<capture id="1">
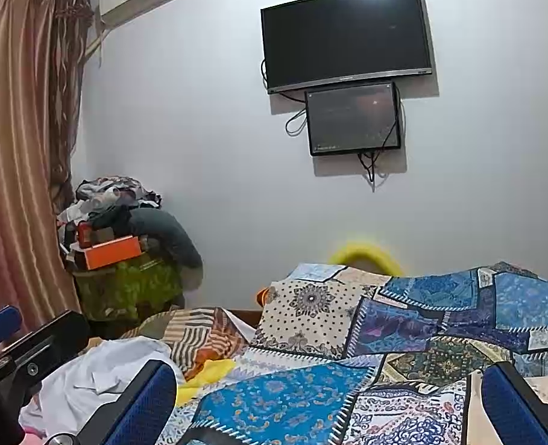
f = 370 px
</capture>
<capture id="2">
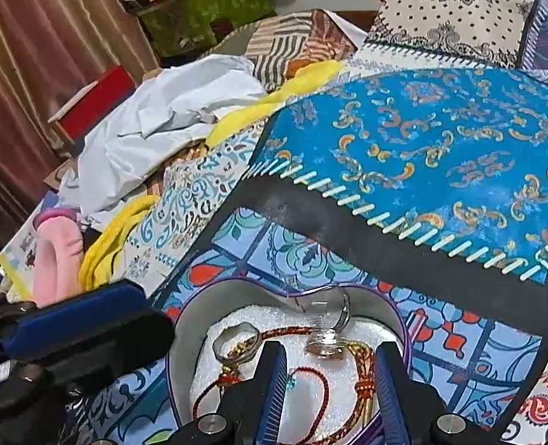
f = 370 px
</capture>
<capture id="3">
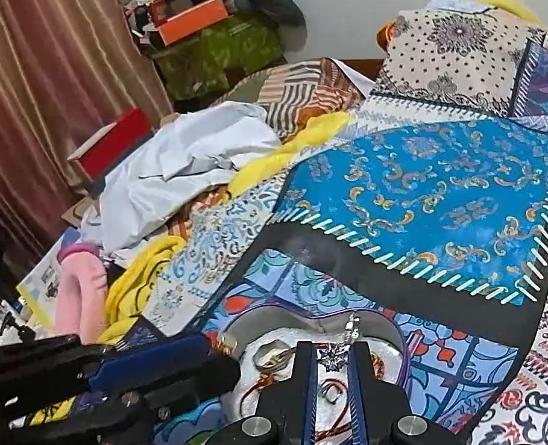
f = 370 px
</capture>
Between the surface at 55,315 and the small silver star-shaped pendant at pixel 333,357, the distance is 0.69 meters.
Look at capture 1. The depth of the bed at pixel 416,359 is 0.59 meters.
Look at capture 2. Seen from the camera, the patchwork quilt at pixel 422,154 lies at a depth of 0.23 meters.
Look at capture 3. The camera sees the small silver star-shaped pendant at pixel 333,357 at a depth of 0.18 meters.
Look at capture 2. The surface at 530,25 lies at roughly 0.38 meters from the camera.
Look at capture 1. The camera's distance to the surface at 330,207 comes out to 1.71 meters.
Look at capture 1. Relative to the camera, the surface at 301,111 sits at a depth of 1.68 meters.
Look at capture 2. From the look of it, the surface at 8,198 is 1.35 meters from the camera.
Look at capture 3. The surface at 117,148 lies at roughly 1.11 meters from the camera.
